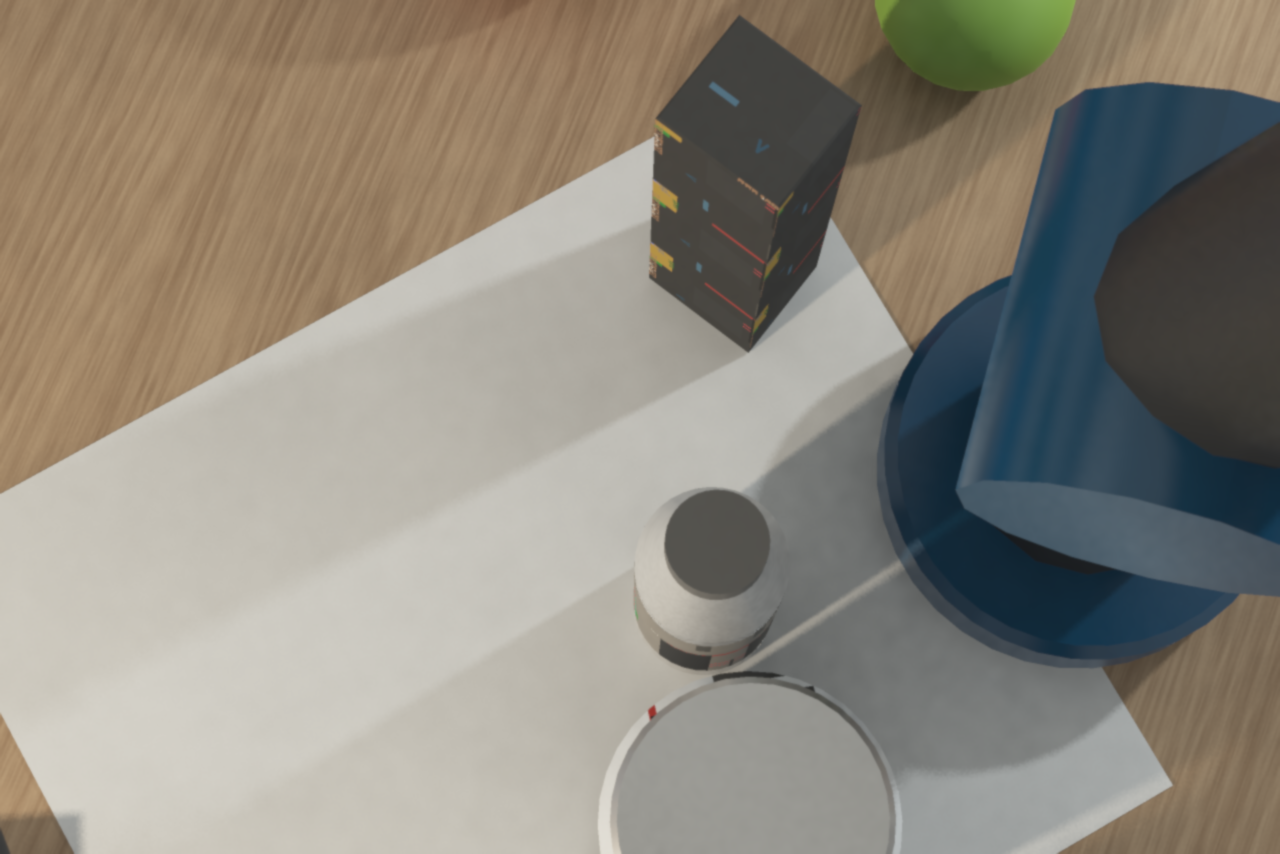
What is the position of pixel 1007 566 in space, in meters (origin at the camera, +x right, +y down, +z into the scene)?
(0.119, 0.045, 0.885)

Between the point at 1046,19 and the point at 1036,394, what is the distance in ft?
0.798

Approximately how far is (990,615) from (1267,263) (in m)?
0.309

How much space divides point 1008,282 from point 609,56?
163mm

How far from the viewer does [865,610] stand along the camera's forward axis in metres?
0.918

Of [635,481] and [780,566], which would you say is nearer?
[780,566]

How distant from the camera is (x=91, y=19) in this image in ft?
3.137

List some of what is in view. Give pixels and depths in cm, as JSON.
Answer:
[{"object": "box", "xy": [746, 181], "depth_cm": 75.6}]

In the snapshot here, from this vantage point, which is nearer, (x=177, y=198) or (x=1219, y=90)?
(x=1219, y=90)

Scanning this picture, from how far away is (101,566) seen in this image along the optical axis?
919 mm

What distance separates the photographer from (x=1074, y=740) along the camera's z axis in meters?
0.910

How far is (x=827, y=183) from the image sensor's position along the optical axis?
81.1 cm

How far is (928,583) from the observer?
2.929 ft

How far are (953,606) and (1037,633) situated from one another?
2.8 centimetres

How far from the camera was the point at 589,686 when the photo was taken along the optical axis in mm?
912

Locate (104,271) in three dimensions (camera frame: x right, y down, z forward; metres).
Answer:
(-0.183, -0.053, 0.939)

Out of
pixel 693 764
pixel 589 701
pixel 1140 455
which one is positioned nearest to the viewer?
pixel 1140 455

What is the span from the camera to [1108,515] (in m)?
0.703
